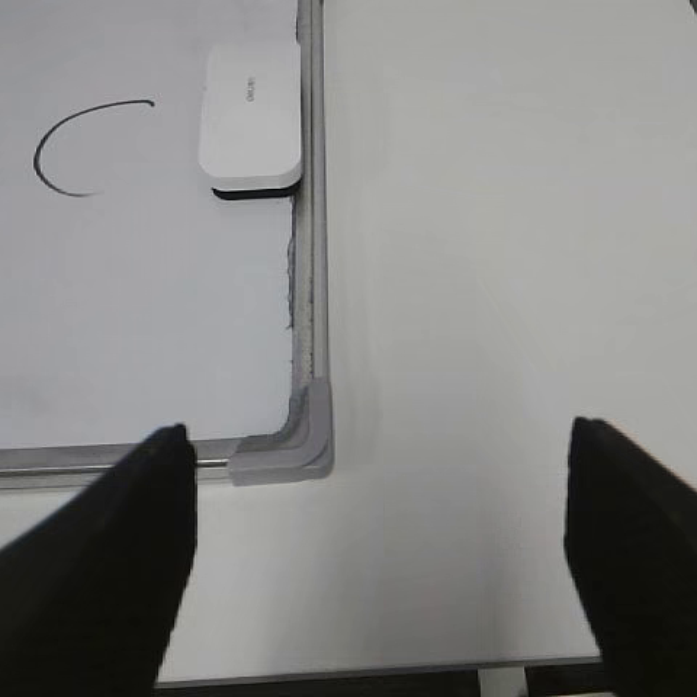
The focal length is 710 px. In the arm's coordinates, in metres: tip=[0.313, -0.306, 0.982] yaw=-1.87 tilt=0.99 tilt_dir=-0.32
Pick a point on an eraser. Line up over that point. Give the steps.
Eraser: pixel (253, 132)
Spot straight below the gripper: (358, 650)
Offset right in the picture: about -0.065 m
Offset up in the picture: about 0.286 m
Picture right, in the arm's axes = (cos(yaw), sin(yaw)) = (cos(-1.87), sin(-1.87)) = (-0.295, -0.956)
Picture up, in the arm's axes = (-sin(yaw), cos(yaw)) = (0.956, -0.295)
Move = offset right * picture right + offset up * picture up = -0.065 * (-0.295, -0.956) + 0.286 * (0.956, -0.295) = (0.293, -0.022) m
Goal = tip + move = (0.313, -0.306) + (0.293, -0.022) = (0.606, -0.328) m
Distance to move = sqrt(0.293^2 + (-0.022)^2) = 0.294 m
Lined up to begin with (within 0.02 m)? 0.294 >= 0.02, so no
